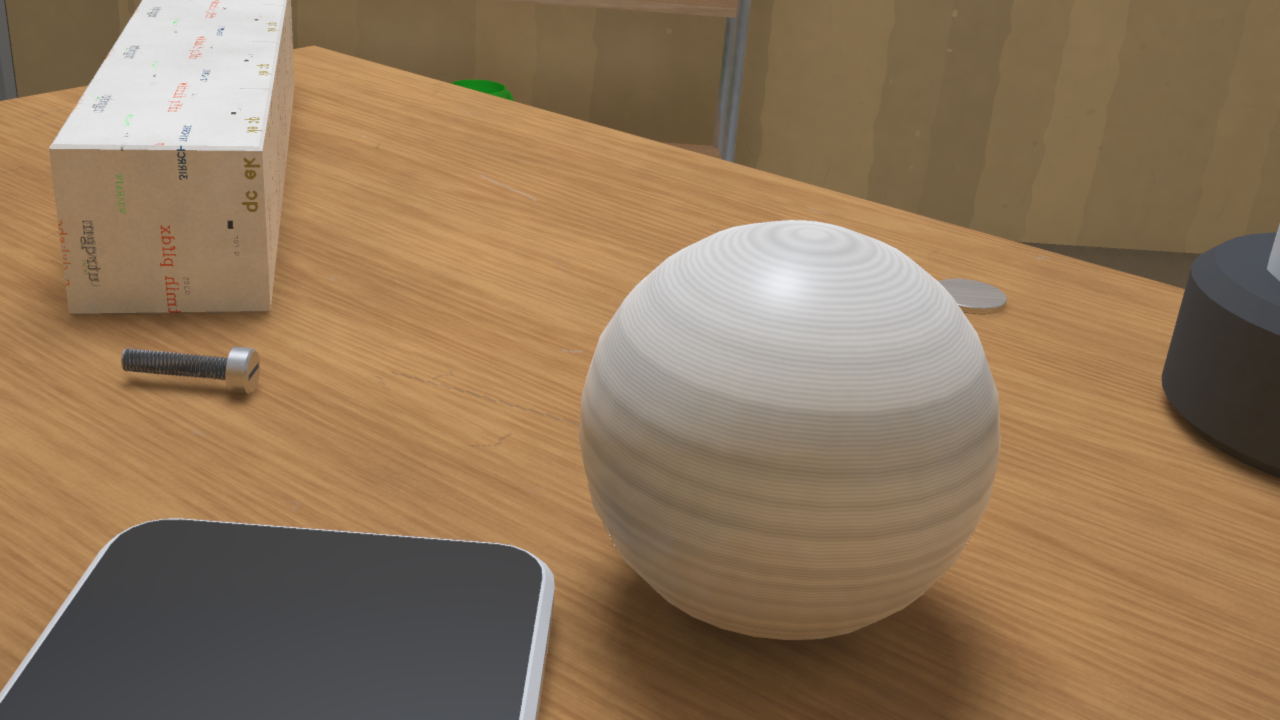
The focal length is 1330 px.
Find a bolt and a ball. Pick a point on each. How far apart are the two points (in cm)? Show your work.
Bolt: at (228, 369), depth ≈ 27.0 cm
Ball: at (790, 430), depth ≈ 17.8 cm
Offset in the image plane ≈ 10.4 cm
Depth offset = 27.0 − 17.8 = 9.2 cm
Distance = √(offset in the image plane² + depth offset²) = √(10.4² + 9.2²) = 13.9 cm
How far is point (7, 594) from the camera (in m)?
0.210
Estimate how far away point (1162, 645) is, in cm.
22.1
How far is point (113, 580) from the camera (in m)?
0.202
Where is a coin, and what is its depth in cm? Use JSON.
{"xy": [975, 296], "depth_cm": 34.8}
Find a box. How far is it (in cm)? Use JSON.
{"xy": [179, 162], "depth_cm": 29.2}
